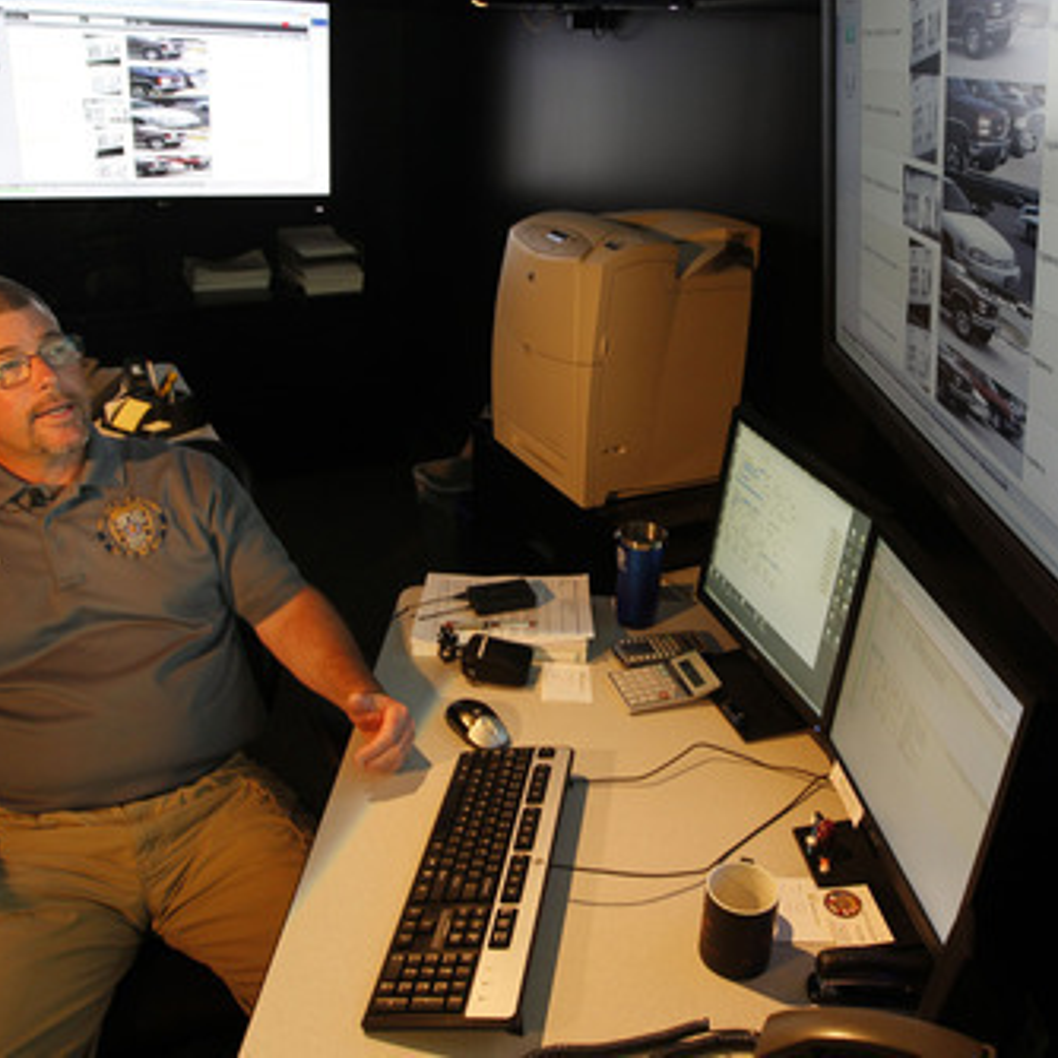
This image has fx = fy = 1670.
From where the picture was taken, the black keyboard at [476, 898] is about 1.86 m away.
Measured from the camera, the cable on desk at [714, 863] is 1.96 m away.
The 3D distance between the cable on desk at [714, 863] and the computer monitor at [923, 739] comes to 0.32 m.
